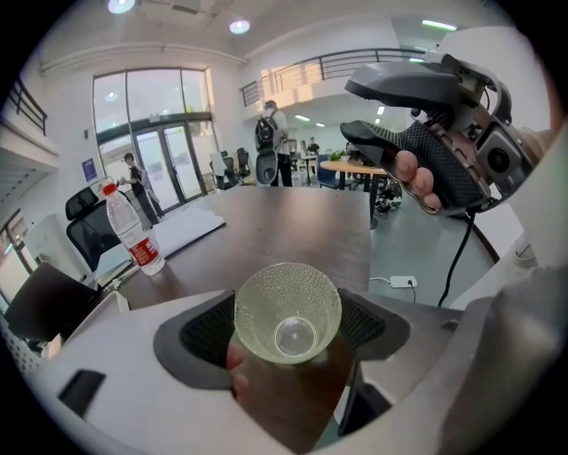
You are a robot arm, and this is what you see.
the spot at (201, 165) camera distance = 3.56 m
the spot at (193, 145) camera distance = 3.20 m
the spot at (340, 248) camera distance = 0.26 m
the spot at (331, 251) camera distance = 0.25 m
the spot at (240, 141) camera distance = 4.22 m
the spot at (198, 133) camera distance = 3.20 m
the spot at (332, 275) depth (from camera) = 0.21 m
